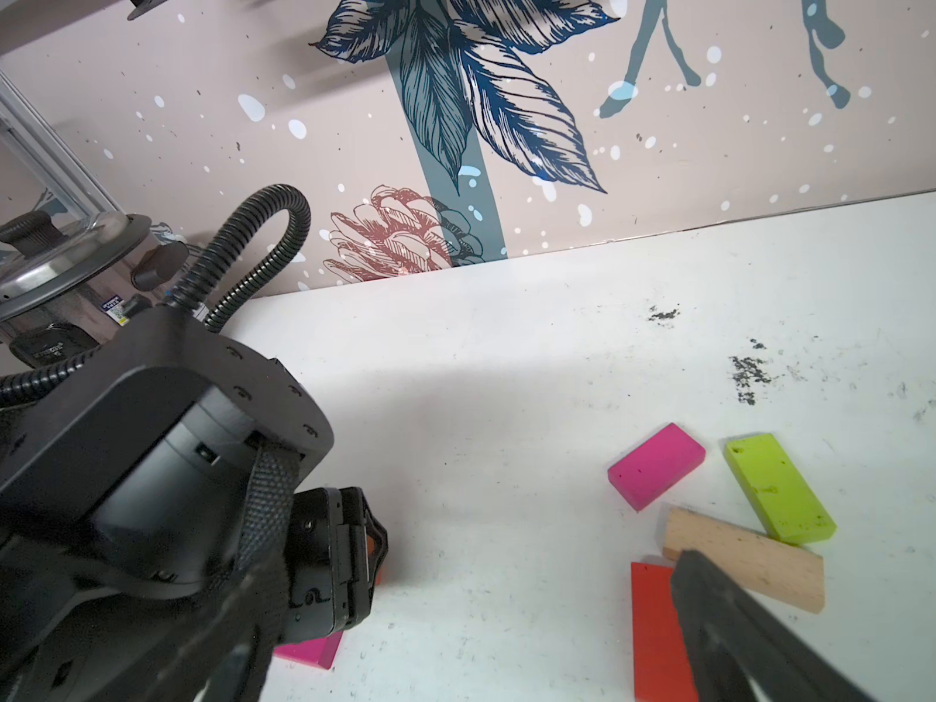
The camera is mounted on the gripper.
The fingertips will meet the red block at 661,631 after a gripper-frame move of 95 millimeters right, 129 millimeters down and 61 millimeters forward.
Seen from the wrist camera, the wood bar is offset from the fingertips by 149 millimeters right.
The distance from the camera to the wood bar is 215 millimeters.
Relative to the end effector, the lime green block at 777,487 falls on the right.
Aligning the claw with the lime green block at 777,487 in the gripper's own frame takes 178 millimeters right and 89 millimeters down.
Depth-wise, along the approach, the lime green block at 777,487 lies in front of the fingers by 116 millimeters.
